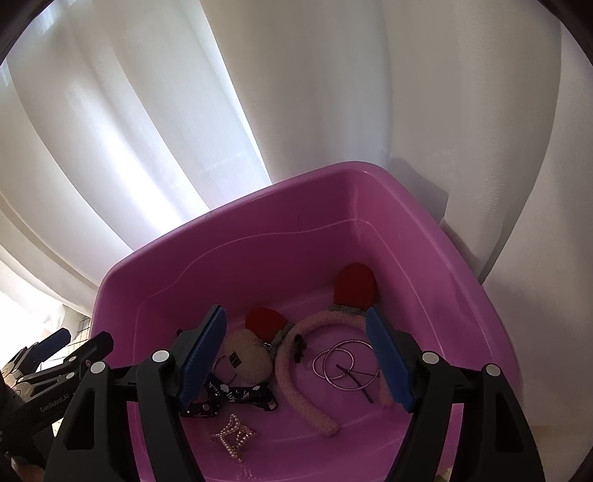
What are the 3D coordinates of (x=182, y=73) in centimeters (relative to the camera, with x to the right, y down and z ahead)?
(-10.2, -15.3, 15.5)

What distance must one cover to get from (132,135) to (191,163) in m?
0.099

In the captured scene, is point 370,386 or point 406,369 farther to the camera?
point 370,386

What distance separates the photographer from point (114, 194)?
0.790ft

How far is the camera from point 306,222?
0.256m

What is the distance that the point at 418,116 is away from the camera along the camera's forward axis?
0.522ft

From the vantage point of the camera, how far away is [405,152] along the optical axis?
0.206 m

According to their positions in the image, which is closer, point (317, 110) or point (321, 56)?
point (321, 56)

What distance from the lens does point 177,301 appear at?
286 millimetres

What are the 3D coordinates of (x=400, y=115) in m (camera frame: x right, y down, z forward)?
(0.097, -0.120, 0.184)

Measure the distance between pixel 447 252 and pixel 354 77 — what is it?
16.0 centimetres

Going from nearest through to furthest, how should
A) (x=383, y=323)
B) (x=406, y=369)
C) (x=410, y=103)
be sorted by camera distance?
(x=406, y=369) → (x=383, y=323) → (x=410, y=103)

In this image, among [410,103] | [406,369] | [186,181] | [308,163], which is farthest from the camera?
[186,181]

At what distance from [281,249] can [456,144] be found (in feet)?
0.690

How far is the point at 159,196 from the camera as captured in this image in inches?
11.32

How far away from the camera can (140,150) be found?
23.0 centimetres

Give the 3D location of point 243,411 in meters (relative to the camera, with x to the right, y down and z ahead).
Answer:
(-0.074, 0.234, 0.257)

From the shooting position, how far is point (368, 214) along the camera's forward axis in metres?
0.239

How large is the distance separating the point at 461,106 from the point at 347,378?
0.305 m

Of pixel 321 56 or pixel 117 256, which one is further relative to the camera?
pixel 117 256

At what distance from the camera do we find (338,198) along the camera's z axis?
242mm

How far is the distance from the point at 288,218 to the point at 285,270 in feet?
0.262

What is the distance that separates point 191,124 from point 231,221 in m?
0.109
